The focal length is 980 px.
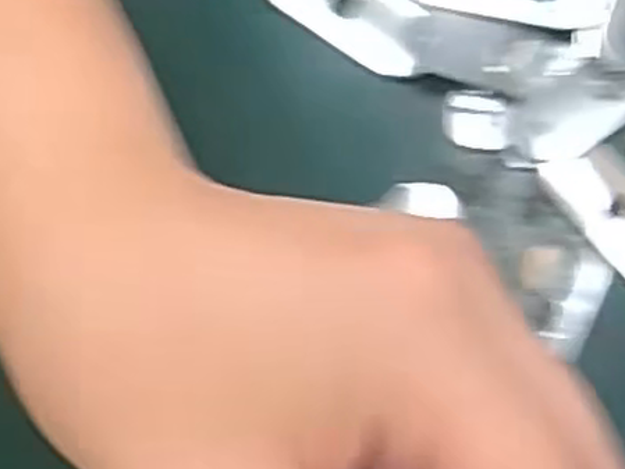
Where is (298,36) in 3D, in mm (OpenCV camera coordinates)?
(-4, -55, 271)

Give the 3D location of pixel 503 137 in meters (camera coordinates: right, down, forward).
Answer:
(0.050, -0.026, 0.253)

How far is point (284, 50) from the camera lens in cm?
27.3

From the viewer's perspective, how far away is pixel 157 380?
155mm

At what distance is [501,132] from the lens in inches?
9.97

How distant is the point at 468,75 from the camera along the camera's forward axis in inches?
9.98

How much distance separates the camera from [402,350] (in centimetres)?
14.3

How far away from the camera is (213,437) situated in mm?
150

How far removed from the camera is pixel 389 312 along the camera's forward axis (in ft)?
0.478

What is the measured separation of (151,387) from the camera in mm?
154

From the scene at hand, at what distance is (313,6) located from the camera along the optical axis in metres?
0.268

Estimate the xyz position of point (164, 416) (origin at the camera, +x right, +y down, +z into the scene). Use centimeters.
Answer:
(-2.1, 2.6, 15.1)
